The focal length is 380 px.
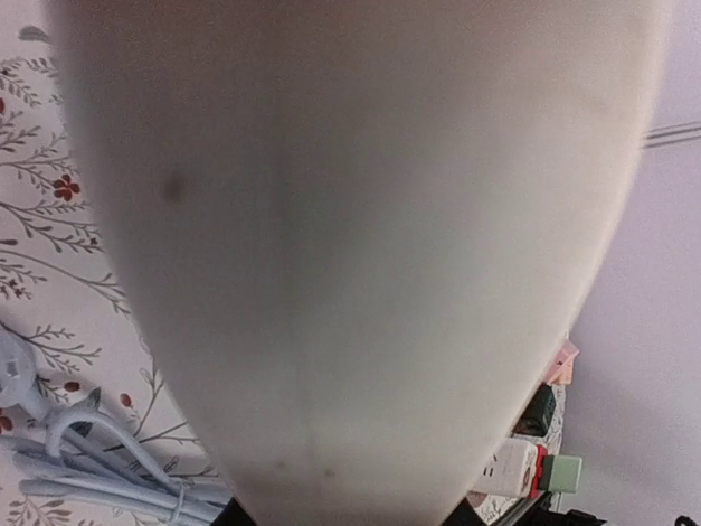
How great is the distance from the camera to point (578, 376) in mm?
728

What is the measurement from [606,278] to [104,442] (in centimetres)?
89.1

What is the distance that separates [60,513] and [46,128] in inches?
8.19

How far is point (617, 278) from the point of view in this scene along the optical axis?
692 millimetres

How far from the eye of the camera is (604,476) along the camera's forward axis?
630mm

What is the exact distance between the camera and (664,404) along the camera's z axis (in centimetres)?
57.0

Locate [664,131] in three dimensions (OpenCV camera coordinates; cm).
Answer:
(69.0, -28.5, 60.5)

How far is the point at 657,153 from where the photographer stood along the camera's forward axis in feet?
2.087

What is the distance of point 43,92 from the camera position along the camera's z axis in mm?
146

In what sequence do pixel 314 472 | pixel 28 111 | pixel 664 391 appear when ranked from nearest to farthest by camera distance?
pixel 314 472 → pixel 28 111 → pixel 664 391

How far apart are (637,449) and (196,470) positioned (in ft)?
2.813

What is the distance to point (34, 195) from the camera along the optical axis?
0.146 meters

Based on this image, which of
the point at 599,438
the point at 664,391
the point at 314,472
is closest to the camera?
the point at 314,472

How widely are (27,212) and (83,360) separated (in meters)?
0.082

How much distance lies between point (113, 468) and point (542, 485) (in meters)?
0.391

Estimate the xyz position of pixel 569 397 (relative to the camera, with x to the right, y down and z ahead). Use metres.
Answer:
(0.499, 0.307, 0.734)

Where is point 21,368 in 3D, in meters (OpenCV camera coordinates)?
(-0.151, 0.049, 0.125)

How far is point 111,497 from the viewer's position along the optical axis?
15.0 centimetres

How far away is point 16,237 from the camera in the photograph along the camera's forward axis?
0.139m

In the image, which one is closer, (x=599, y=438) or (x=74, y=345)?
(x=74, y=345)

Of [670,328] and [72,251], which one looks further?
[670,328]

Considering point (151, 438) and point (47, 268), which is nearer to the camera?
point (47, 268)

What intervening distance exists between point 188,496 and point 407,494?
0.200 m
